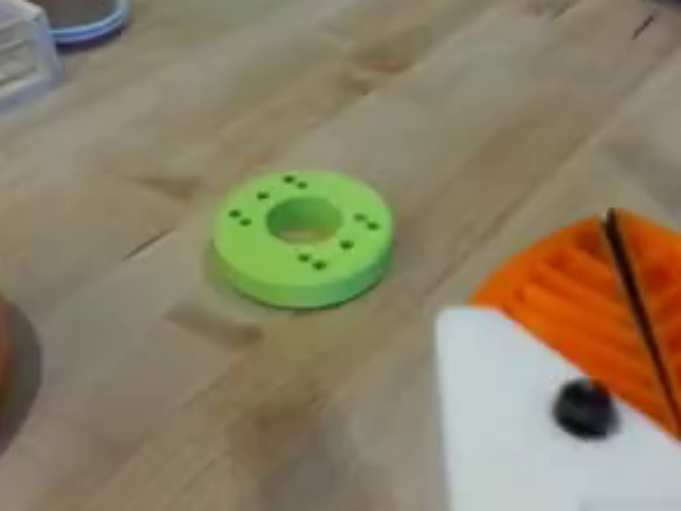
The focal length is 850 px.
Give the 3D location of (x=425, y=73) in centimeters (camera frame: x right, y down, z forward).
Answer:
(5.8, -12.3, 56.4)

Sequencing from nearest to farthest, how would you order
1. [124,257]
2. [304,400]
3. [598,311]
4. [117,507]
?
[598,311]
[117,507]
[304,400]
[124,257]

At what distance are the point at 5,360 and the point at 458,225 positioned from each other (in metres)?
0.225

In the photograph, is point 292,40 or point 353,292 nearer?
point 353,292

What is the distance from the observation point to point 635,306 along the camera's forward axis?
0.138m

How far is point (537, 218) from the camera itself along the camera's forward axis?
1.471ft

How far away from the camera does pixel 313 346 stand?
0.385 m

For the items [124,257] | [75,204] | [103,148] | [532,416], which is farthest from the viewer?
[103,148]

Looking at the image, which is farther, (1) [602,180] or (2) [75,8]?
(2) [75,8]

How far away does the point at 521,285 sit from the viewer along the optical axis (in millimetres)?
142

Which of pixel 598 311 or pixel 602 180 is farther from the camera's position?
pixel 602 180

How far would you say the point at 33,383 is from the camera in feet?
1.222

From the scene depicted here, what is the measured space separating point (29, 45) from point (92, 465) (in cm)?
30.2

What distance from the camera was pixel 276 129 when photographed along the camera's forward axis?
1.687 feet

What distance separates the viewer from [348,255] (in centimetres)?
40.0

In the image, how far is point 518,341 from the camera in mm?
127

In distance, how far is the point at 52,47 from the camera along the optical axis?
54.0 centimetres

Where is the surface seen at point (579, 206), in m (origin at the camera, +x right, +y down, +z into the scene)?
(0.131, -0.027, 0.457)

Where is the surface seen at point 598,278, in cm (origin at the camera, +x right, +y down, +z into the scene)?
(4.4, 0.4, 14.3)

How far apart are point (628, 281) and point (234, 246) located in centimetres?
28.3

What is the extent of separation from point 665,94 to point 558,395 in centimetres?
48.0

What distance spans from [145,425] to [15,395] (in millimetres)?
59

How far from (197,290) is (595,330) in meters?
0.299
